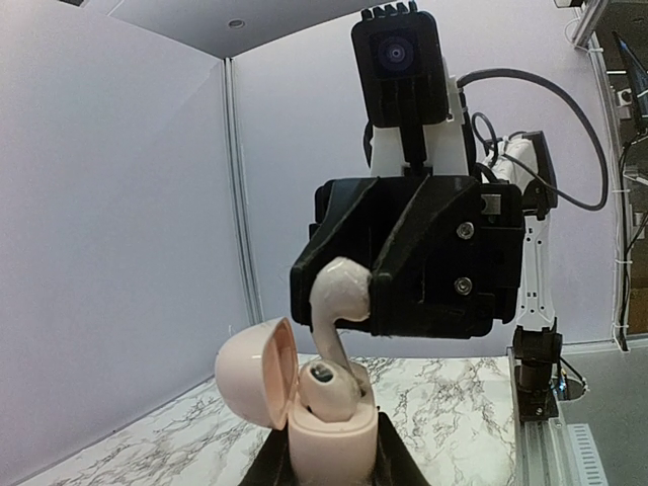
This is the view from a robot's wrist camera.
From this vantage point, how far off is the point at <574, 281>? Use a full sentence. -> The scene depth at the point at <574, 281> is 65.1 cm.
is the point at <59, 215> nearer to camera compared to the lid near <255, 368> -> No.
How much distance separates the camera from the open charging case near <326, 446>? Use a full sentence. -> The depth of the open charging case near <326, 446> is 6.4 cm.
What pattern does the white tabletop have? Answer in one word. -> marble
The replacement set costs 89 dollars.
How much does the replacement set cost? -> 89 dollars
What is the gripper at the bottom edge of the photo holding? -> an open pink charging case
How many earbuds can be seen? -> two
